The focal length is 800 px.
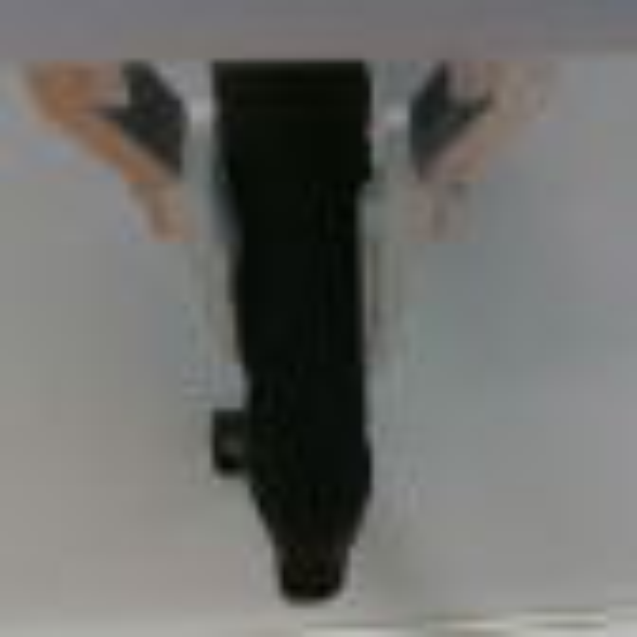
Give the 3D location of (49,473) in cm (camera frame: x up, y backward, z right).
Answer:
(-6.1, -31.8, -11.0)

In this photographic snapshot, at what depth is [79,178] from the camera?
1.002 ft

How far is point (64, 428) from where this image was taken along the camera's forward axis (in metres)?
0.32

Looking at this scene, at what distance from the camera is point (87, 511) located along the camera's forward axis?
322mm

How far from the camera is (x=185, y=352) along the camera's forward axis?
31.8 cm

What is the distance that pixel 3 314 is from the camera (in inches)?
12.17

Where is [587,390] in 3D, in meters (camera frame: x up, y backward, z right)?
(-0.030, -0.335, 0.109)

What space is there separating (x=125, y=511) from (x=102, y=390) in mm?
51

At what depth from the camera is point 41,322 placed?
0.31m

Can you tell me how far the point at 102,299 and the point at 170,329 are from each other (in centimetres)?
2.9

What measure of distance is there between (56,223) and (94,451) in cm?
9.1

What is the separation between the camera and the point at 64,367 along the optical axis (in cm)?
31.4

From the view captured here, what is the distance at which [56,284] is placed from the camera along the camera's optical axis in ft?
1.02

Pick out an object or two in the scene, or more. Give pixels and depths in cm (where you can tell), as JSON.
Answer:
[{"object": "white door", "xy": [534, 420], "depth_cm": 33.4}, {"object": "black door handle", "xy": [299, 322]}]

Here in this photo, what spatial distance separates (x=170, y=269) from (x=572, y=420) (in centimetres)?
17.7
